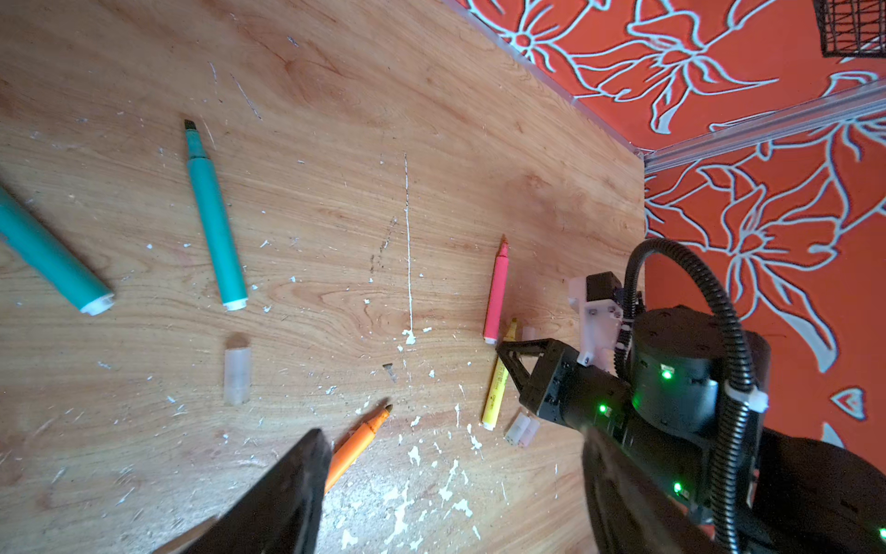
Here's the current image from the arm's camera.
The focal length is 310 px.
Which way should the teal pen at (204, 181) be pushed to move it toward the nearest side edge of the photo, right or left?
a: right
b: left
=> b: left
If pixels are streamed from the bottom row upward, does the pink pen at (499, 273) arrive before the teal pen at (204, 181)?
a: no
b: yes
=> b: yes
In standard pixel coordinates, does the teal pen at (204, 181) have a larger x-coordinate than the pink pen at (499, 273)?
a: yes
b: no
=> b: no
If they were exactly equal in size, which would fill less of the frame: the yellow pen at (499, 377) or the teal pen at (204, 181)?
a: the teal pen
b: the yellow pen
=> b: the yellow pen
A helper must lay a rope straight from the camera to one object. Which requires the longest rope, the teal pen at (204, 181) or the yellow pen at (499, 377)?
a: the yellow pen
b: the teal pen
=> a: the yellow pen
